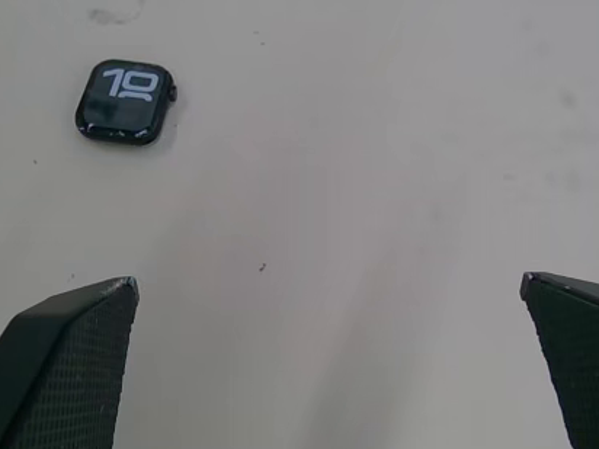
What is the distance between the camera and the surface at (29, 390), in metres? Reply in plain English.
The distance from the camera to the surface at (29, 390) is 0.061 m.

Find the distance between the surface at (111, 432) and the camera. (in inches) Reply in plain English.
Along the camera's viewing axis, the surface at (111, 432) is 3.4 in out.

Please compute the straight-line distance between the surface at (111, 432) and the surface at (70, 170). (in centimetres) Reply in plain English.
The surface at (111, 432) and the surface at (70, 170) are 16.6 cm apart.

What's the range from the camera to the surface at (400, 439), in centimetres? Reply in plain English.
From the lens, the surface at (400, 439) is about 19.2 cm away.

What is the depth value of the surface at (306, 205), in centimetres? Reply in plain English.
The distance between the lens and the surface at (306, 205) is 23.1 cm.

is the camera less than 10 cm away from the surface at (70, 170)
no

